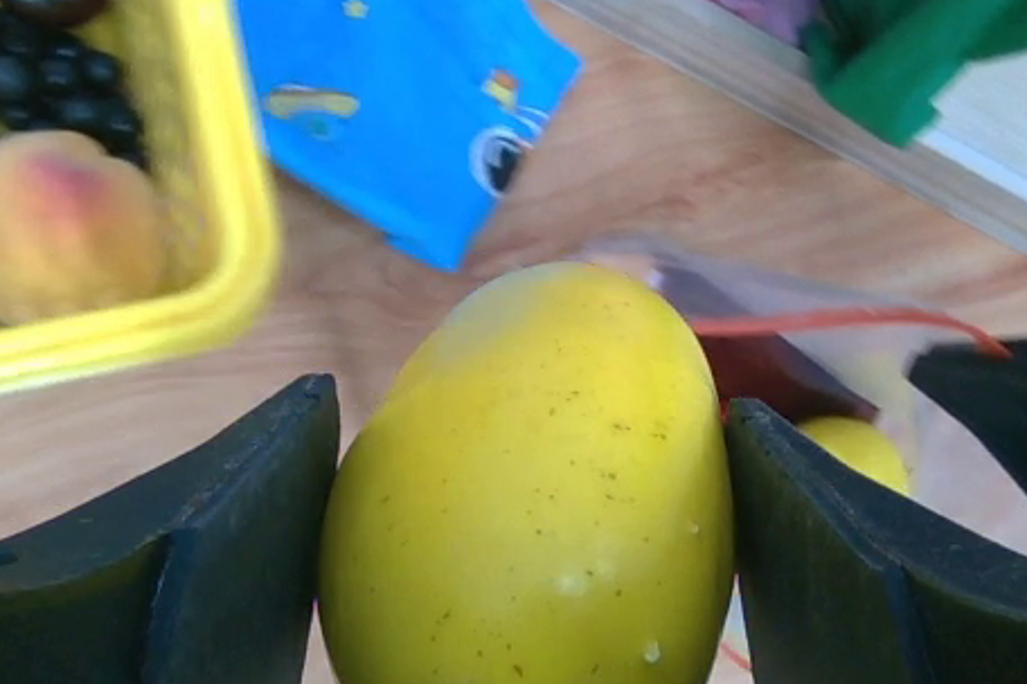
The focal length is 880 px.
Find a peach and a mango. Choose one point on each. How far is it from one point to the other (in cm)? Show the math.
Peach: pixel (50, 223), depth ≈ 31.2 cm
Mango: pixel (528, 527), depth ≈ 10.5 cm
Difference in the image plane ≈ 18.1 cm
Depth difference = 31.2 - 10.5 = 20.7 cm
Distance = sqrt(difference in the image plane^2 + depth difference^2) = sqrt(18.1^2 + 20.7^2) = 27.5 cm
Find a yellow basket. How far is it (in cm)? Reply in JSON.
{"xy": [197, 43], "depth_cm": 21.5}
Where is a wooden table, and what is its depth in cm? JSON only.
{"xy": [28, 471], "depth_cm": 39.9}
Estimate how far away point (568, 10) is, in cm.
52.1
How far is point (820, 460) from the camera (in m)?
0.110
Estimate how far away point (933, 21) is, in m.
0.382
